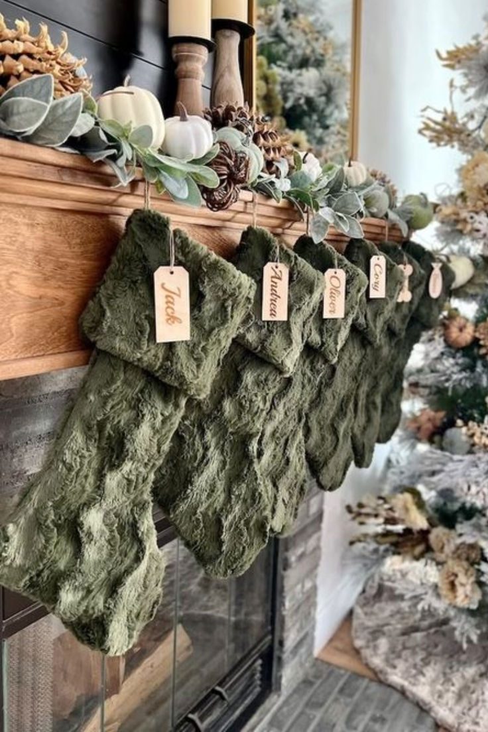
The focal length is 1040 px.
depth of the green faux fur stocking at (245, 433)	1.43 metres.
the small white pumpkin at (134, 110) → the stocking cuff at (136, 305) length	0.22 metres.
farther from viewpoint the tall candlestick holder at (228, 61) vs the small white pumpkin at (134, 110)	The tall candlestick holder.
